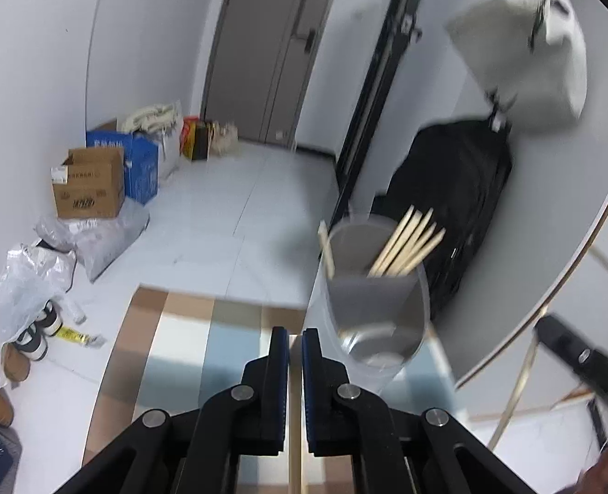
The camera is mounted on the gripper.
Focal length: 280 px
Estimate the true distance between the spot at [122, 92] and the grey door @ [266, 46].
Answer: That's roughly 50.6 inches.
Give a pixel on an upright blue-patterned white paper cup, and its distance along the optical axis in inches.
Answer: I don't see an upright blue-patterned white paper cup.
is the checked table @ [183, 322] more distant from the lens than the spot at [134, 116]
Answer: No.
